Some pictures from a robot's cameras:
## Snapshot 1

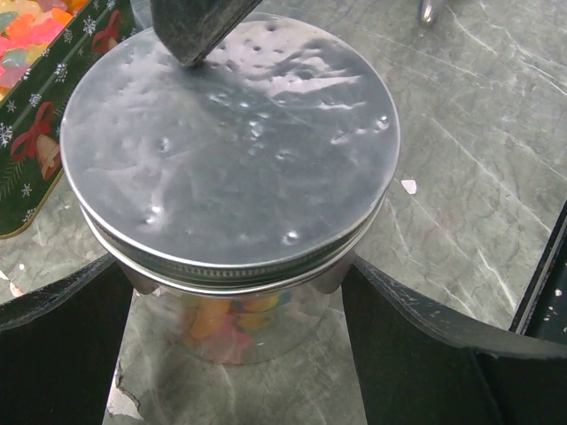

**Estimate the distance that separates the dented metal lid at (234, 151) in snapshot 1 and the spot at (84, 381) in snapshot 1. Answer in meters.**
0.074 metres

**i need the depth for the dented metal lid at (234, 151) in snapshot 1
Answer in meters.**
0.088 metres

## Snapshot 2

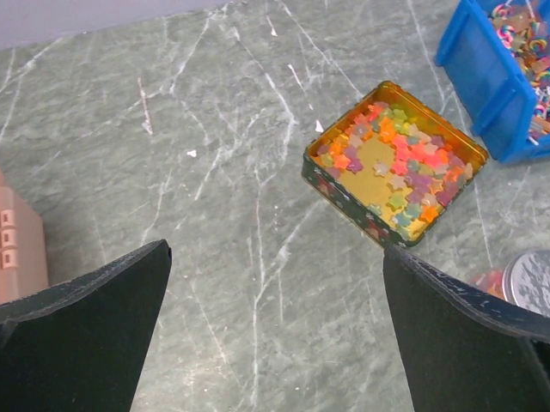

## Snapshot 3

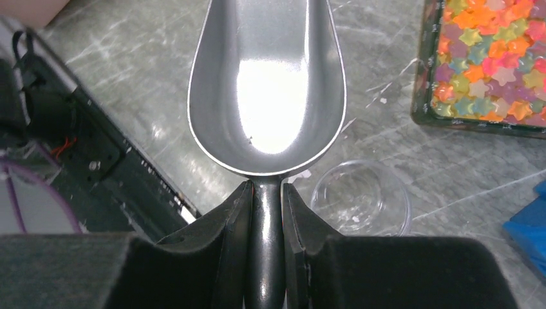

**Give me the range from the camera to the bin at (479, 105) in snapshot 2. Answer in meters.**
0.504 metres

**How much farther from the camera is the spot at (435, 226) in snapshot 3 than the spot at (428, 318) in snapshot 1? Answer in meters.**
0.231 metres

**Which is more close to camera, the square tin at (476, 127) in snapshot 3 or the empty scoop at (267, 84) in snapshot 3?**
The empty scoop

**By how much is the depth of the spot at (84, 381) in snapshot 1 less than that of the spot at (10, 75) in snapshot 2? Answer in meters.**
0.453 metres

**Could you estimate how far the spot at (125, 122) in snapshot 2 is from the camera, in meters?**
0.520 metres

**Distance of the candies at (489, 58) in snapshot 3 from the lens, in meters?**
0.304 metres

